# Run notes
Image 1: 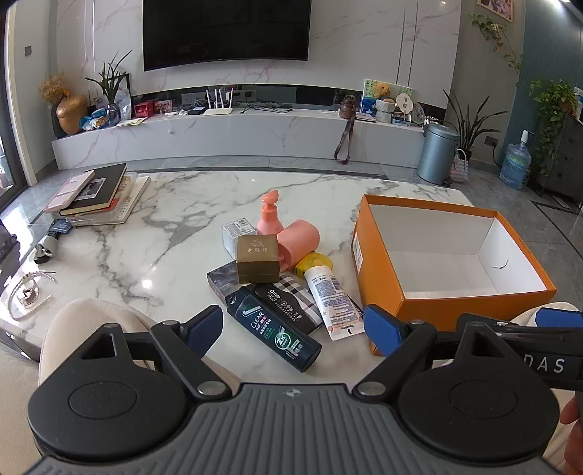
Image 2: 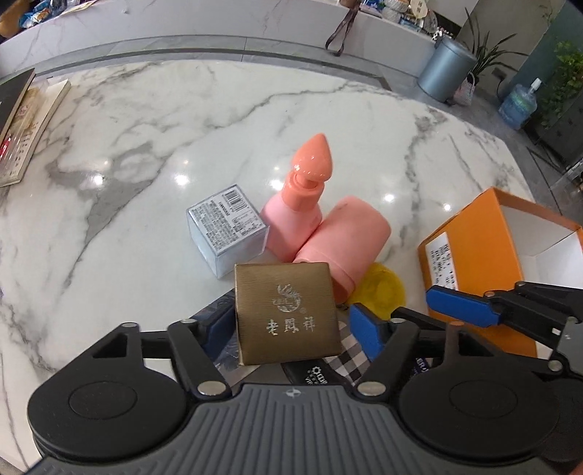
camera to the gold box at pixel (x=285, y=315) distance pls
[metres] About 0.14 m
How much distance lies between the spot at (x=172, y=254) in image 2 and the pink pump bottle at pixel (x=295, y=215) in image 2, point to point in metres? About 0.11 m
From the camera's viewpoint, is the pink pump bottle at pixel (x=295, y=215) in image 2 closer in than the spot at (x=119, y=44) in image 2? Yep
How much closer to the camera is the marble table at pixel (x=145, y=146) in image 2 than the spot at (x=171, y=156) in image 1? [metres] 1.56 m
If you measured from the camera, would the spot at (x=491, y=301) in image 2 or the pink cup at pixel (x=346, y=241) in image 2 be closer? The spot at (x=491, y=301) in image 2
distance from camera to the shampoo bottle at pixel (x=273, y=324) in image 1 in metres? About 0.32 m
